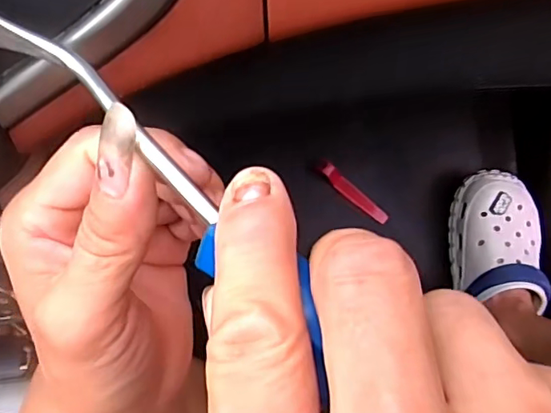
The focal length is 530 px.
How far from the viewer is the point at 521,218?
0.649 metres

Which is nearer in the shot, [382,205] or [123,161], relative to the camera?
[123,161]

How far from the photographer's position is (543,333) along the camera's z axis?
554 mm

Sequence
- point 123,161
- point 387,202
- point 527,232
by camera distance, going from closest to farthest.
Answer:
1. point 123,161
2. point 527,232
3. point 387,202

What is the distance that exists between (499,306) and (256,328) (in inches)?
22.93

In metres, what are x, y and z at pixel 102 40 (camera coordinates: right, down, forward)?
(-0.057, -0.054, 0.176)

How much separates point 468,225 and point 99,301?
576mm

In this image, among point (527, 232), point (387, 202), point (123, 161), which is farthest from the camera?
point (387, 202)

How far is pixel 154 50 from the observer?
0.607 feet

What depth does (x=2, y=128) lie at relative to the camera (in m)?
0.194

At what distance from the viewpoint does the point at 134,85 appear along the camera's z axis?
19.6cm

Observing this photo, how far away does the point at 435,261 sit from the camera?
28.58 inches

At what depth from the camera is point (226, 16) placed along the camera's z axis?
0.593 ft

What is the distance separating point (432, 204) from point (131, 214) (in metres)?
0.621

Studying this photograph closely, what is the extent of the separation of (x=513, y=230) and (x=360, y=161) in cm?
20.6

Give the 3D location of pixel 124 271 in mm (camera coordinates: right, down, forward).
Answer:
(-48, 21, 165)

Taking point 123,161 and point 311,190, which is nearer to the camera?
point 123,161

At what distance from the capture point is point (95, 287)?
162 mm

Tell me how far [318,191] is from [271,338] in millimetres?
603

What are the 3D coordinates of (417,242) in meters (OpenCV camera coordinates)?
(0.192, 0.051, 0.726)

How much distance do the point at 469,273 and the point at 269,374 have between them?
0.612 metres

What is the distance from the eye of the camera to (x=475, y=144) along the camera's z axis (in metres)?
0.717
